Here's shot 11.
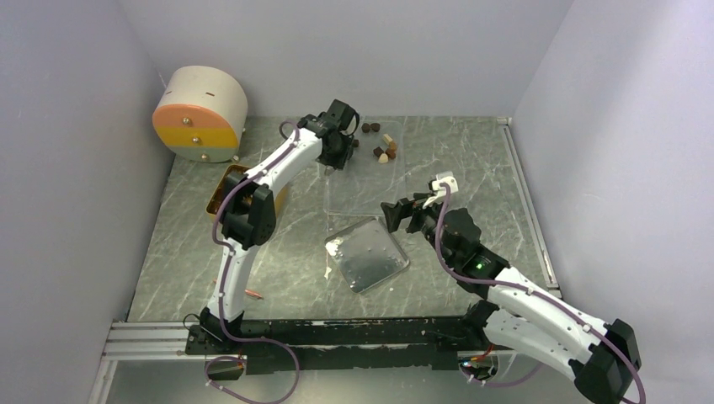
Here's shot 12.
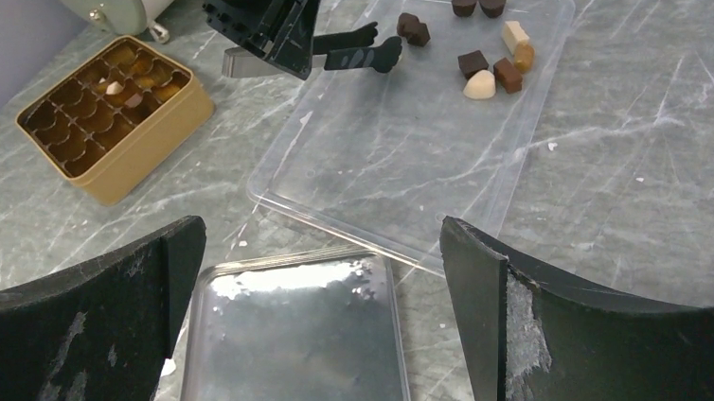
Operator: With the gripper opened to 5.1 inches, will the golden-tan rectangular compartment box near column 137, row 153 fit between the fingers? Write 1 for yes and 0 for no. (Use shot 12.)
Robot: 0
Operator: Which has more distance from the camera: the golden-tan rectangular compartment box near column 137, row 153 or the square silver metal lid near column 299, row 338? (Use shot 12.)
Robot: the golden-tan rectangular compartment box
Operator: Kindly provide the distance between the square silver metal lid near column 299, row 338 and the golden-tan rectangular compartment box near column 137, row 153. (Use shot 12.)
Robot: ~11.0 inches
